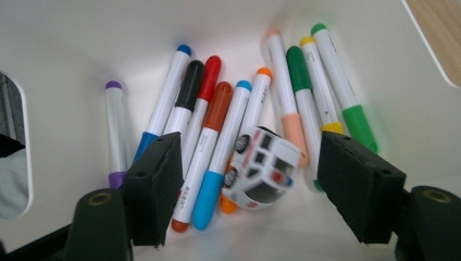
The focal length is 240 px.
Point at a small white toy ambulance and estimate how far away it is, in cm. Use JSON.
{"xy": [258, 182], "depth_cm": 17.5}
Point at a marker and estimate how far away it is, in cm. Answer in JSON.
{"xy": [220, 102], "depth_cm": 20.9}
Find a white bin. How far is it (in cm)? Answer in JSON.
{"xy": [77, 45], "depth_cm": 17.5}
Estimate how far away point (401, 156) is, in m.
0.187
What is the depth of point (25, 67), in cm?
14.9
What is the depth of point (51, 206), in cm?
13.8
